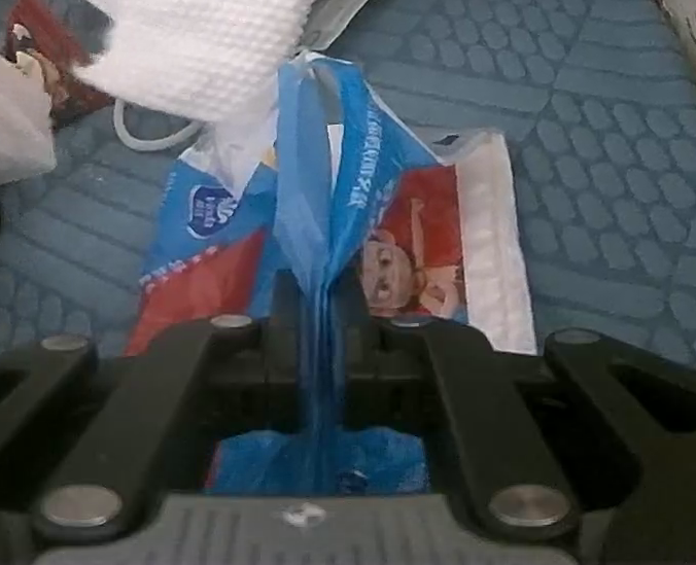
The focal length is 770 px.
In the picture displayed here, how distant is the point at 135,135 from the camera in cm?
25.3

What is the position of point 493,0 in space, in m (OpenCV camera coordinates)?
(0.054, -0.100, 0.259)

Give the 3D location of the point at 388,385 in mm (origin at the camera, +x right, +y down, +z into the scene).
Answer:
(5, 13, 97)

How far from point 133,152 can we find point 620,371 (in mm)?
200

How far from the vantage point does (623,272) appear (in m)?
0.201

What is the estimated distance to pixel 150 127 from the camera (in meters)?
0.254

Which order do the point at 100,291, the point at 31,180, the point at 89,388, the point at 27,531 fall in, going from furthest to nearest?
the point at 31,180
the point at 100,291
the point at 89,388
the point at 27,531

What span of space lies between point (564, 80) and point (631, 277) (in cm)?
7.4

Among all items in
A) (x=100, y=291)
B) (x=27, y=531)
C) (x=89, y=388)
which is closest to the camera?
(x=27, y=531)

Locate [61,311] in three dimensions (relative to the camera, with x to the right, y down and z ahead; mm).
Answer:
(-86, 11, 222)

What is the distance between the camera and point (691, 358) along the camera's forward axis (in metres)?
0.185

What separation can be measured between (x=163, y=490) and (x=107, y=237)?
180mm

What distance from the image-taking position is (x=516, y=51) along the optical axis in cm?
24.6

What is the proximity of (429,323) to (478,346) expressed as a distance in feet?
0.040

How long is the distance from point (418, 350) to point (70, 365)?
4.5cm

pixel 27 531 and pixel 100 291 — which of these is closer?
pixel 27 531

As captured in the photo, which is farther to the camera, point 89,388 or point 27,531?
point 89,388

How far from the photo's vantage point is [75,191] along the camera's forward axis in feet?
0.803

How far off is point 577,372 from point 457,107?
167mm

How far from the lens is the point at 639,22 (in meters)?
0.243

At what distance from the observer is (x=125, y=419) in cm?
7.5

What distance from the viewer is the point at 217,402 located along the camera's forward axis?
0.308 ft

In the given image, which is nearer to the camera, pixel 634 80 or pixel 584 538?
pixel 584 538
